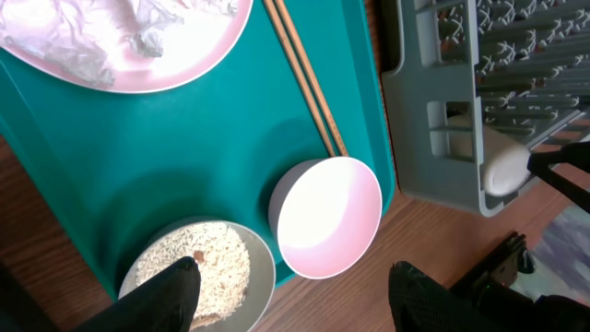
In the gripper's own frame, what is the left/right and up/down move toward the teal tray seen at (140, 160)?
left by 4.9 inches, down by 1.1 inches

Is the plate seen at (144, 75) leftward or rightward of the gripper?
left

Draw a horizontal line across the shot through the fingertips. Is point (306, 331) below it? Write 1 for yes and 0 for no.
1

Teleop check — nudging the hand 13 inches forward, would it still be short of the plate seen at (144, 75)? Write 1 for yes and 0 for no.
0

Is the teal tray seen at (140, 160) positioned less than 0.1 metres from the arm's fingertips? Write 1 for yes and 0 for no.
0

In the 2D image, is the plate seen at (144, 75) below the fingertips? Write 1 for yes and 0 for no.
0

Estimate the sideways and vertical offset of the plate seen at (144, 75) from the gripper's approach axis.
left by 4.4 inches, up by 1.4 inches

